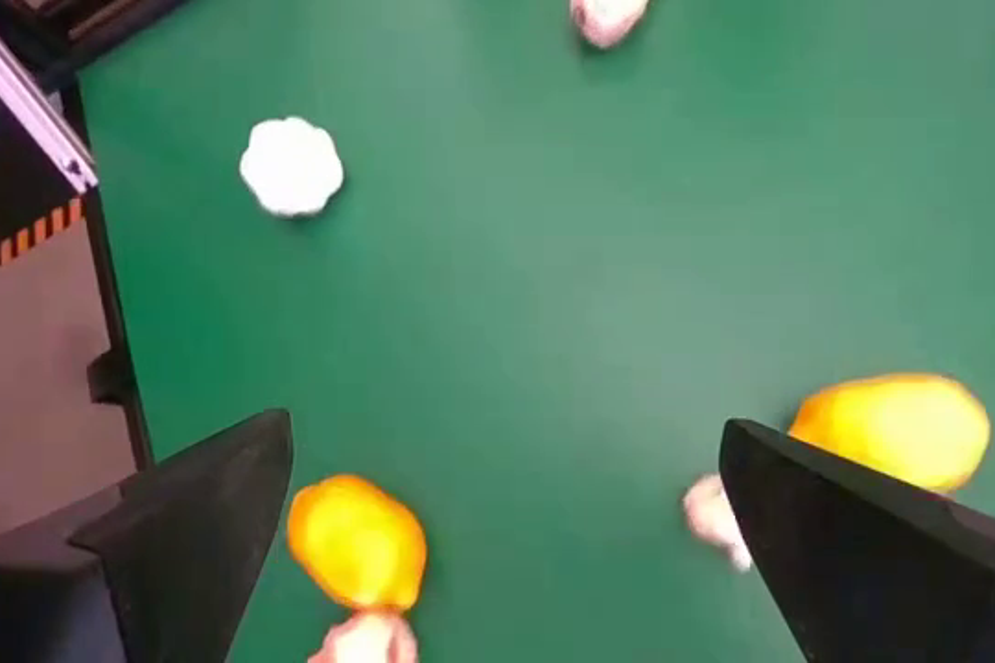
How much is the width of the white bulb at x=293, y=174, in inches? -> 2.3 in
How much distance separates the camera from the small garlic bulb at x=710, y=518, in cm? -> 25.6 cm
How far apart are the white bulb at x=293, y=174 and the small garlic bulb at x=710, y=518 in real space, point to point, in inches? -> 11.3 in
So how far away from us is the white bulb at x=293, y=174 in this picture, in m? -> 0.353 m
